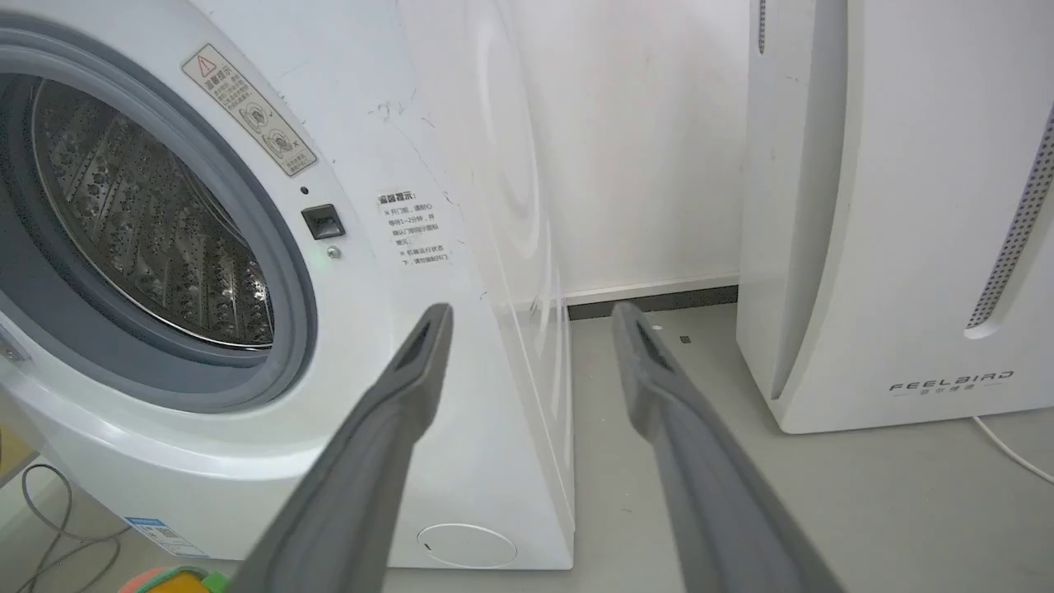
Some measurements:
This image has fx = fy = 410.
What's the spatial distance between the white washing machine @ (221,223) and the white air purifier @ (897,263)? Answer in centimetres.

93.2 cm

